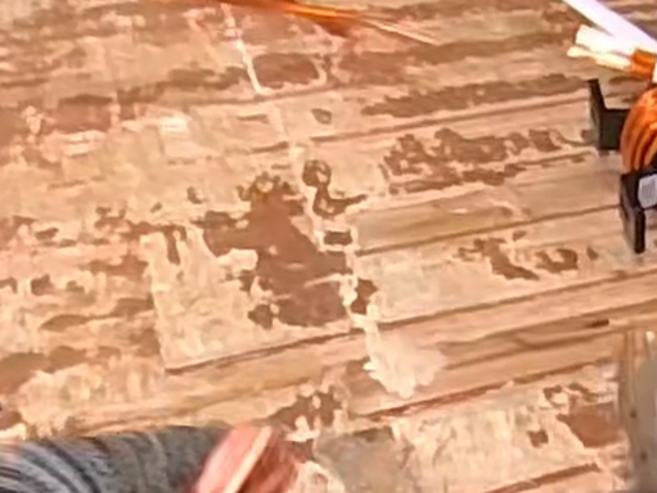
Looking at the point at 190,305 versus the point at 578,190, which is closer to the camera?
the point at 190,305

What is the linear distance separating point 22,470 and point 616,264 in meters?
0.348

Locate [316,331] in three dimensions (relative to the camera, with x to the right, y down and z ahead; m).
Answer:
(-0.004, 0.036, 0.449)

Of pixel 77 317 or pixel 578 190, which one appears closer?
pixel 77 317

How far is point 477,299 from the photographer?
46.3cm

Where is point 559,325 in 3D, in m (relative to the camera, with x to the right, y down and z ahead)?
(0.101, 0.034, 0.452)

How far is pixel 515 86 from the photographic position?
591 mm

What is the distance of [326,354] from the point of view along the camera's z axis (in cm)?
43.9

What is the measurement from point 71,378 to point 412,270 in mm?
153

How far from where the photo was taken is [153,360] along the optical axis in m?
0.438

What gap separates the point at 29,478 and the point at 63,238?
0.312 metres

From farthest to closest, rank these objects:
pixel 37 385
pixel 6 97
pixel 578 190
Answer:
pixel 6 97 → pixel 578 190 → pixel 37 385

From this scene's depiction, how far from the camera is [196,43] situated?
0.621 metres

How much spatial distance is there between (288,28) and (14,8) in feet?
0.534

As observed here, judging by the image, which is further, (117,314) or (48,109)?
(48,109)

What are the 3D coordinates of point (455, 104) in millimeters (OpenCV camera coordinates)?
(71, -79, 576)

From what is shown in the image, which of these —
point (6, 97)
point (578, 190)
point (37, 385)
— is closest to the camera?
point (37, 385)

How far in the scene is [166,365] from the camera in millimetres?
436

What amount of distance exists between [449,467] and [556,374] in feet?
0.220

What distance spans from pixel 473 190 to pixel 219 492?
334 mm

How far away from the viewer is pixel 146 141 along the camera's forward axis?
21.64 inches

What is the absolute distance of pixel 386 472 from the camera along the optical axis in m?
0.394

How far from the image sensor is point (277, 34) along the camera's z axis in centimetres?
62.9
